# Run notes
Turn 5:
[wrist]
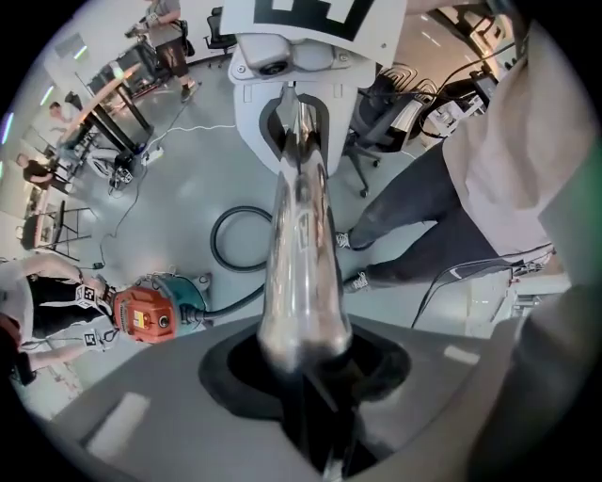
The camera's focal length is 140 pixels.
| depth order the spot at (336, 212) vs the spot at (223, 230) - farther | the spot at (336, 212) |
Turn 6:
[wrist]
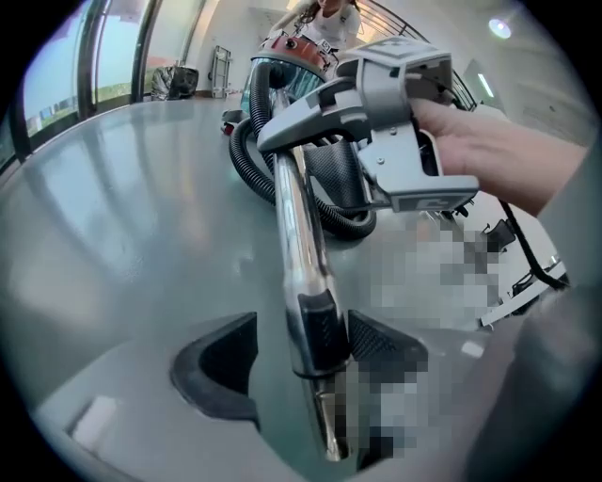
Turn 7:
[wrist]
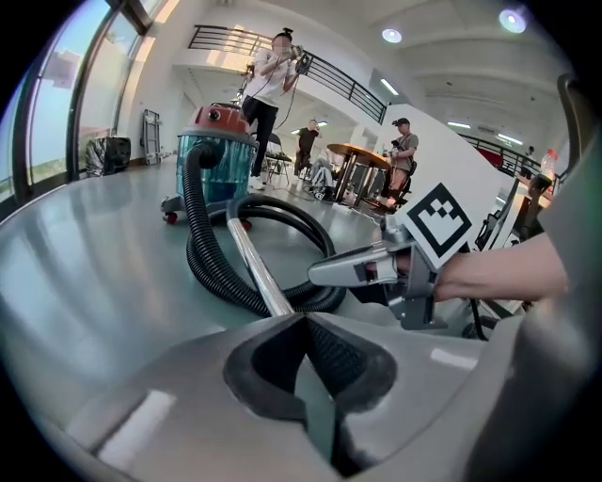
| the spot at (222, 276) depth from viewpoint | 7.8 inches |
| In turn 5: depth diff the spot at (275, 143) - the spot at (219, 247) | -27.1 inches |
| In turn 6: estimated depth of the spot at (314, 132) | 4.7 inches |
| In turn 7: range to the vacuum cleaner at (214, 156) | 13.5 inches |
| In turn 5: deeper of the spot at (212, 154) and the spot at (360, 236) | the spot at (212, 154) |
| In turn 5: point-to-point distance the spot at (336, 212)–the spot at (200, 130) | 56.7 inches |
